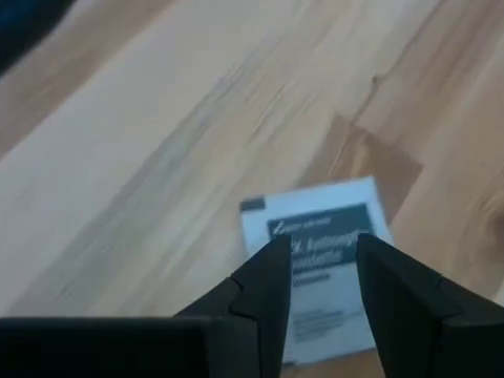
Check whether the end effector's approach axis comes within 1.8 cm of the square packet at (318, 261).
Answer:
Yes
